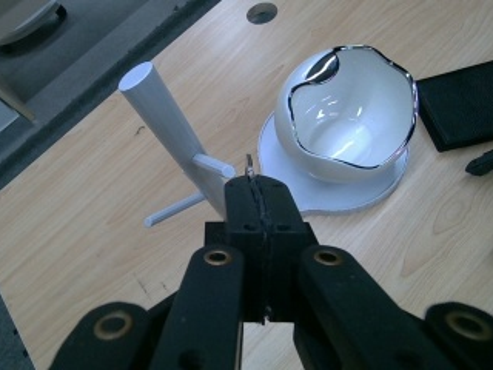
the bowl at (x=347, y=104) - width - 12.5 cm.
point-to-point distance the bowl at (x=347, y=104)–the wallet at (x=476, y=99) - 13.8 cm.
